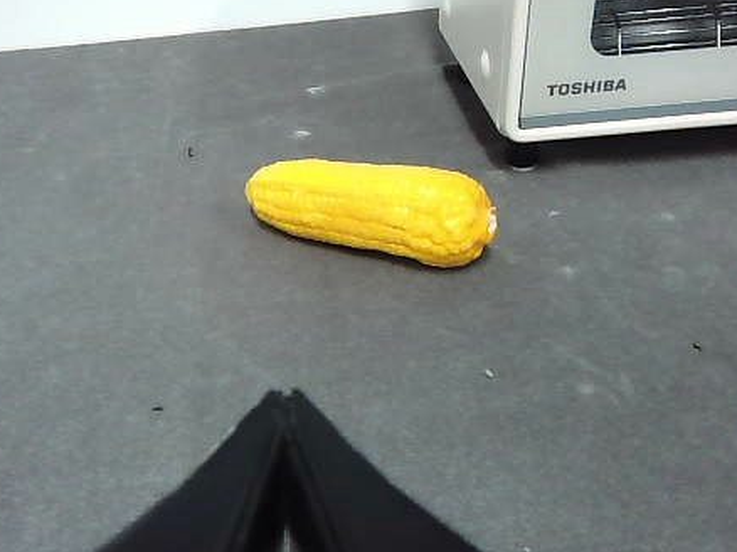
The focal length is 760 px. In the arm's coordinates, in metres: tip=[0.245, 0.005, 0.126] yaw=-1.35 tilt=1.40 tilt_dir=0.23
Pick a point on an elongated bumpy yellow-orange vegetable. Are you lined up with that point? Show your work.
Elongated bumpy yellow-orange vegetable: pixel (423, 214)
Going straight down, the gripper lands: below the image
Offset right in the image ≈ 0.058 m
Offset up in the image ≈ 0.221 m
Image right, in the arm's axes = (cos(yaw), sin(yaw)) = (cos(-1.35), sin(-1.35)) = (0.219, -0.976)
Image up, in the arm's axes = (-sin(yaw), cos(yaw)) = (0.976, 0.219)
Move = offset right · image right + offset up · image up = 0.058 · (0.219, -0.976) + 0.221 · (0.976, 0.219) = (0.228, -0.008) m
Goal = tip + move = (0.245, 0.005) + (0.228, -0.008) = (0.473, -0.003) m
Length of the move = √(0.228² + (-0.008)²) = 0.228 m
Lined up (within 0.02 m)? 0.228 ≥ 0.02, so no
